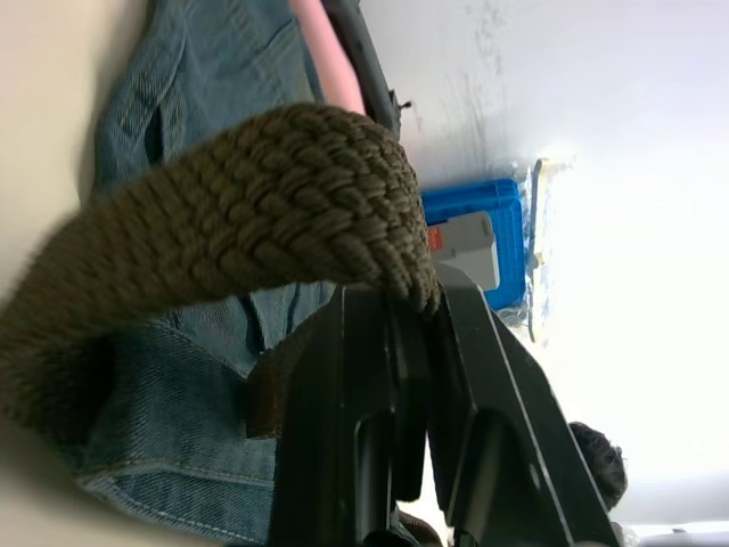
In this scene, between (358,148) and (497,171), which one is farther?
(497,171)

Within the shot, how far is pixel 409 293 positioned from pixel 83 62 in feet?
0.554

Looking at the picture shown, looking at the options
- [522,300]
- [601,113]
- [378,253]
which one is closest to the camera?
[378,253]

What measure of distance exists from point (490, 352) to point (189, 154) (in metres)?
0.056

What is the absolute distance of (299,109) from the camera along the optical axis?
0.209ft

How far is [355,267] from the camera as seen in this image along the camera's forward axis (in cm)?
6.0

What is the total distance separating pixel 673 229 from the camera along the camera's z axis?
99.7cm

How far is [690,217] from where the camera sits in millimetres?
975

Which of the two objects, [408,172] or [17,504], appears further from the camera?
[17,504]

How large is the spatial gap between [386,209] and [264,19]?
0.948ft

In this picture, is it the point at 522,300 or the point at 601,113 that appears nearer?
the point at 601,113

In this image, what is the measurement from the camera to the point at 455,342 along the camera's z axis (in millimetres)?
64

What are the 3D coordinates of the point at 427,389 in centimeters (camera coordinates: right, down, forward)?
(0.9, 1.6, 6.2)

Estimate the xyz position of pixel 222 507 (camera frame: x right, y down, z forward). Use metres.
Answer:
(-0.051, 0.087, 0.165)

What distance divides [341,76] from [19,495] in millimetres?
584

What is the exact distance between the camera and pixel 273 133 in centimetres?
6.4

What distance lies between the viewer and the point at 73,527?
122 millimetres

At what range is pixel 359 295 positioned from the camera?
72 millimetres

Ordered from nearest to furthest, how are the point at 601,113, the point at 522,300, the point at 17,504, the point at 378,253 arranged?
the point at 378,253 → the point at 17,504 → the point at 601,113 → the point at 522,300

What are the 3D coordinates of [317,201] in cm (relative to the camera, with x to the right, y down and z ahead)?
(-0.6, -1.0, 6.1)

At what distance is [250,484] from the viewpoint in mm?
179

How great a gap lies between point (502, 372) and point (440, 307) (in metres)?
0.014

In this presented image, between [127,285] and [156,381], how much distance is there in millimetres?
65
